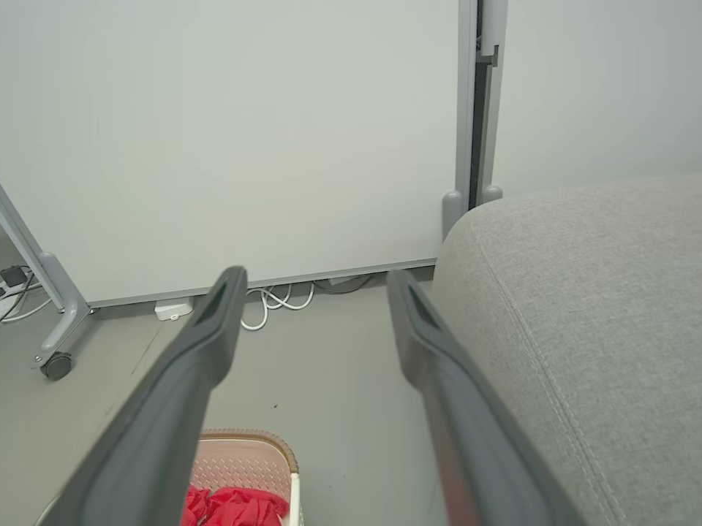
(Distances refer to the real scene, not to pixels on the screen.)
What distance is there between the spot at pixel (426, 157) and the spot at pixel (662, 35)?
0.426 m

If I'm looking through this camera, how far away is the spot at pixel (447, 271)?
0.468 m

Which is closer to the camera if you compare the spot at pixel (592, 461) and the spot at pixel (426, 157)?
The spot at pixel (592, 461)

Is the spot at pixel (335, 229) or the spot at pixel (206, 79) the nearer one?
The spot at pixel (206, 79)

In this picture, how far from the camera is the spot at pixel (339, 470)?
0.548 m

